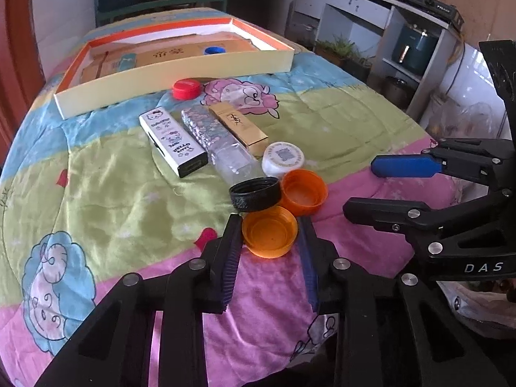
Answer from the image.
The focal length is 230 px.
Query: Check whether the width of the black ribbed screw cap near (255, 193) is under 4 cm. True or false?
Result: True
Query: Depth reading at the black ribbed screw cap near (255, 193) in centimetres? Tell me briefly.
Result: Somewhere near 11.9 cm.
Query: The red cap near (186, 89) or the white round lid near (283, 158), farther from camera? Tell me briefly.
Result: The red cap, by depth.
Query: What's the length of the vector from the shallow orange-edged cardboard tray near (174, 71) to the cartoon-print quilt near (122, 182) in centimetres? Answer in a sentence.
Result: They're about 13.6 cm apart.
Query: Distance of the cartoon-print quilt near (122, 182) from the lens in centimetres? Answer in a sentence.
Result: The cartoon-print quilt near (122, 182) sits about 13.3 cm away.
